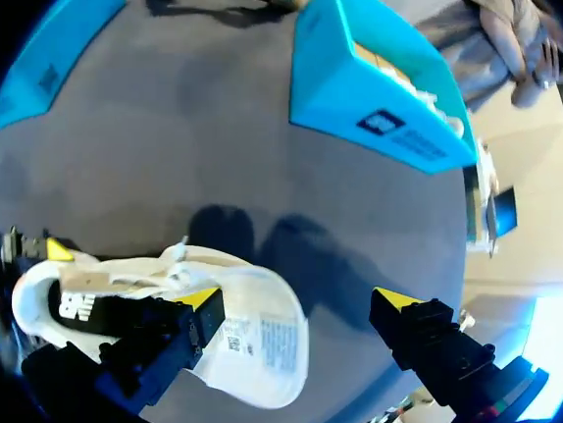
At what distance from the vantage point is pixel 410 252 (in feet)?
1.127

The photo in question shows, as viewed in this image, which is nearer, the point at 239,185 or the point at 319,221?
the point at 239,185

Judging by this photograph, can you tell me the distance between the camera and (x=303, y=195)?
0.265m

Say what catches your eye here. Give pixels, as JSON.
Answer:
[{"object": "tongue", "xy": [264, 347]}]

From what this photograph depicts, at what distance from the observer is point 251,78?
0.251 meters

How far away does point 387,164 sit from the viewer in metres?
0.335

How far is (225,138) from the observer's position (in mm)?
232

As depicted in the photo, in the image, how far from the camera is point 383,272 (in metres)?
0.310

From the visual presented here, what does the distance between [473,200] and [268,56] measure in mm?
1514

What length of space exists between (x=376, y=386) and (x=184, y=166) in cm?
53.5

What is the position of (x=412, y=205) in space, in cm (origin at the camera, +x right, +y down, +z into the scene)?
(26.2, -1.3, 35.6)

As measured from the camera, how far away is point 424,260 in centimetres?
36.4

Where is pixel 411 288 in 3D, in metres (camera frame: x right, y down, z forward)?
(0.263, 0.157, 0.340)

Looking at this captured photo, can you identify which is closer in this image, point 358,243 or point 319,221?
point 319,221

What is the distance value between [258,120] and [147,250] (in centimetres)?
20.7

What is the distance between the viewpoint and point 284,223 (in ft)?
0.826

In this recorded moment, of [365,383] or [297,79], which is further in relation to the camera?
[365,383]

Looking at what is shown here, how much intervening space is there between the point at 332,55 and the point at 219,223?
0.218 metres
